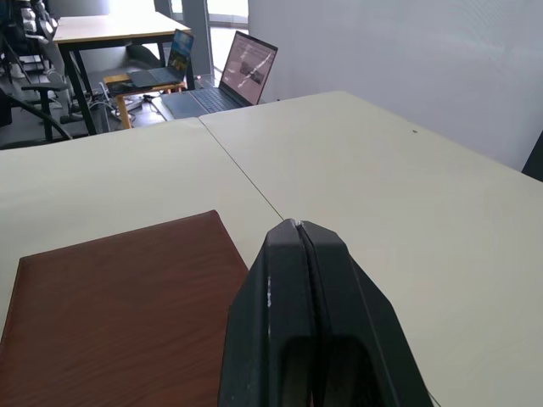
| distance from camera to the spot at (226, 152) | 58.4cm |
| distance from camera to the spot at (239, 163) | 55.7cm |
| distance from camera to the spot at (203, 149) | 59.0cm |
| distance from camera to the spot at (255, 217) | 42.3cm |
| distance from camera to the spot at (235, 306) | 7.0cm |
